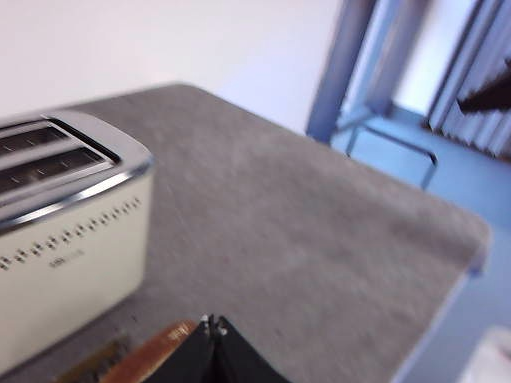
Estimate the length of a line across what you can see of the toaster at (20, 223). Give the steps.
Actual size ≈ 24.2 cm
Edge pixels: (20, 115), (20, 364)
Size in the image = 364 - 115 = 249 px
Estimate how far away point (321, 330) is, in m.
0.533
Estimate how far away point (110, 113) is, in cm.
93.2
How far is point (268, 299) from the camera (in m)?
0.562
